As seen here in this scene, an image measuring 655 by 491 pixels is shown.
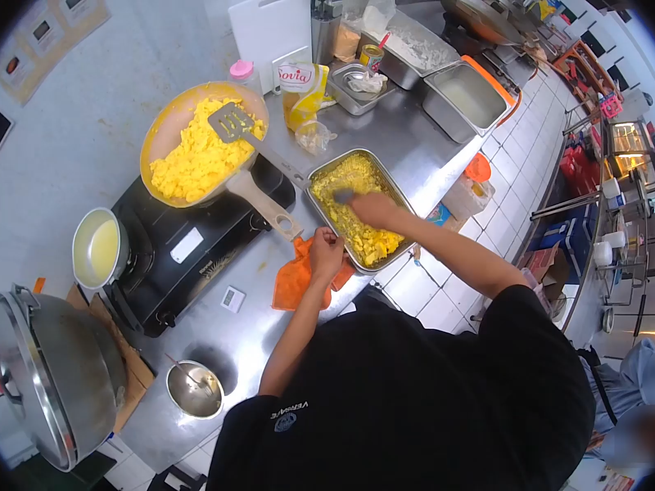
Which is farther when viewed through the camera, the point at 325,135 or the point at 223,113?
the point at 325,135

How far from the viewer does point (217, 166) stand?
476mm

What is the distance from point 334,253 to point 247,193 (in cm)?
21.4

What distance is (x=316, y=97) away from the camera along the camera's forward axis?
544 mm

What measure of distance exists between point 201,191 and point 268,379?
0.398 meters

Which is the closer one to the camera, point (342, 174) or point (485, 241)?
point (342, 174)

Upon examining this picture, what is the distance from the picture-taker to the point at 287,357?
16.53 inches

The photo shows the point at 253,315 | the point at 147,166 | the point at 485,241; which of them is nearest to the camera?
the point at 147,166

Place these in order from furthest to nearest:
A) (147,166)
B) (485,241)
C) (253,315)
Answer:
(485,241), (253,315), (147,166)

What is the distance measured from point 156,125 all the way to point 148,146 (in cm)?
5.3

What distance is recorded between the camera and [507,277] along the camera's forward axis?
1.041ft

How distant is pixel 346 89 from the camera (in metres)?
0.644

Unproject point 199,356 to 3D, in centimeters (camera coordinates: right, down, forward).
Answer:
(-36.4, 31.3, 59.4)

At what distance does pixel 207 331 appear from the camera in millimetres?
598

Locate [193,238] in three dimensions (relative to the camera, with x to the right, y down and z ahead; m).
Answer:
(-0.314, -0.018, 0.533)

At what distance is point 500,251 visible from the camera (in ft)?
5.394

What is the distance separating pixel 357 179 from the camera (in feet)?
2.239

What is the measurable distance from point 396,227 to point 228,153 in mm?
378

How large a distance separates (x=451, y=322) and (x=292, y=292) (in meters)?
1.334

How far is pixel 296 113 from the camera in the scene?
61.2 cm

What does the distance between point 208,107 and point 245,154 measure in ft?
0.559

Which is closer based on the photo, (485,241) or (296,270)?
(296,270)

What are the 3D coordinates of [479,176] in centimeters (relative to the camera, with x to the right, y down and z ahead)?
(93.8, -43.5, 130.7)
